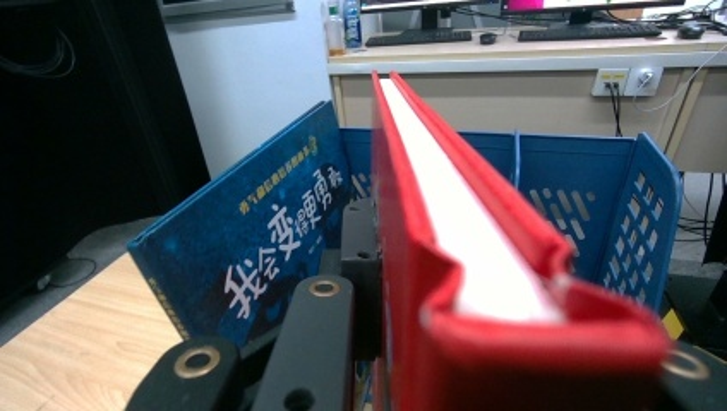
Give me the depth of the spot at pixel <268, 52>.
(A) 2.99 m (B) 1.49 m

B

Give me the depth of the beige desk seen at <513, 77>.
(A) 1.28 m (B) 0.57 m (C) 1.92 m (D) 0.86 m

A

Give me the depth of the spot at pixel <33, 158>.
(A) 2.21 m (B) 1.34 m (C) 0.82 m (D) 0.50 m

B

Give me the depth of the spot at pixel <585, 279>.
(A) 0.09 m (B) 0.17 m (C) 0.04 m (D) 0.34 m

D

Give me the depth of the spot at pixel <150, 163>.
(A) 1.53 m (B) 4.92 m (C) 2.75 m

A

Give me the depth of the spot at pixel <438, 84>.
(A) 2.15 m (B) 1.37 m (C) 3.36 m

B

Taking 3 m as the threshold, is the spot at pixel <482, 122> beyond it from the camera?
(A) Yes (B) No

B

Give me the range from the camera to the spot at pixel <83, 154>.
(A) 0.28 m (B) 0.49 m (C) 1.49 m (D) 0.85 m

C

